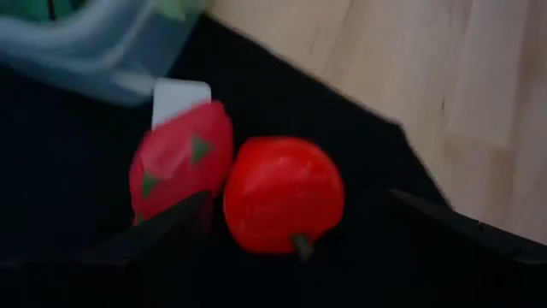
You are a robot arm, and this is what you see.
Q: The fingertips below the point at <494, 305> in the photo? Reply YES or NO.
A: NO.
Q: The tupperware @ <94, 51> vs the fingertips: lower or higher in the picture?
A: In the picture, the tupperware @ <94, 51> appears higher than the fingertips.
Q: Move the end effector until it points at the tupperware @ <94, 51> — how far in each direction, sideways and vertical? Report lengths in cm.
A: Shift it 9.1 cm to the left and 5.7 cm up.
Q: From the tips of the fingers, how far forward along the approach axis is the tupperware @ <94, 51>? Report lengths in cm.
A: Approximately 3.4 cm.
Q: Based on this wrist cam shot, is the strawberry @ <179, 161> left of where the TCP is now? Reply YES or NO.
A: YES
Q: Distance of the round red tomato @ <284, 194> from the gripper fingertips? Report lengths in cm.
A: 1.1 cm.
